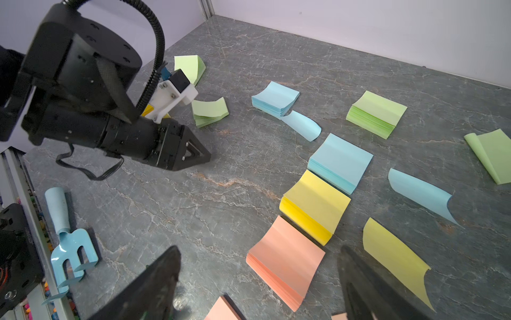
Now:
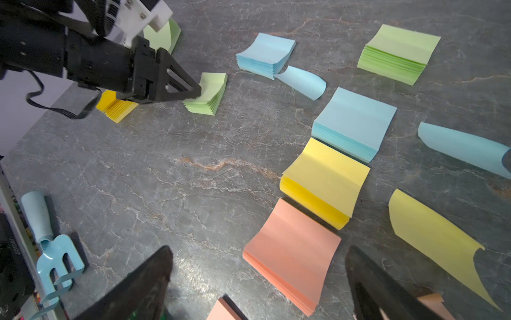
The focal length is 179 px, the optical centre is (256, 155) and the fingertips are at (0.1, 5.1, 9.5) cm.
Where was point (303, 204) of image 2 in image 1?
[296, 222]
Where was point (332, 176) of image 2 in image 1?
[321, 202]
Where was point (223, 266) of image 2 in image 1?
[226, 269]
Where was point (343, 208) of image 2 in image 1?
[329, 228]
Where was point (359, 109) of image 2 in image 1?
[345, 152]
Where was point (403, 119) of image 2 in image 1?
[378, 164]
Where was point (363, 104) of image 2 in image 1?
[348, 148]
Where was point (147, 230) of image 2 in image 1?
[160, 232]
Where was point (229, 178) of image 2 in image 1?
[237, 195]
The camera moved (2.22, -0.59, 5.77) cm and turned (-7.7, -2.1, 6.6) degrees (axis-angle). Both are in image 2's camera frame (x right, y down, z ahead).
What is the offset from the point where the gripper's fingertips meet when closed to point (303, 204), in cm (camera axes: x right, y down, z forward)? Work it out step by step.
Same point in image 1: (296, 222)
Lens distortion: small, but non-square pixels can throw off triangulation
Depth ~ 20.4 cm
Right of the camera ~ 5.3 cm
Down from the camera ~ 5.2 cm
Offset = (right, down, depth) - fingertips = (5.3, 5.2, 20.4) - (0.1, 5.1, 9.5) = (5.2, 0.1, 10.9) cm
Would closing now pinch that exact spot? no
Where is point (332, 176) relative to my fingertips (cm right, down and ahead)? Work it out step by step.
Same point in image 1: (321, 202)
Lens distortion: small
Without the rotation = (321, 202) rotated by (7.7, 2.1, -6.6) degrees = (331, 170)
Parallax in y = 170 - 176 = -6 px, too small to triangulate
Depth ~ 21.0 cm
Right of the camera ~ 8.9 cm
Down from the camera ~ 2.3 cm
Offset = (right, down, depth) - fingertips = (8.9, 2.3, 21.0) - (0.1, 5.1, 9.5) = (8.8, -2.8, 11.5) cm
Would closing now pinch that exact spot? no
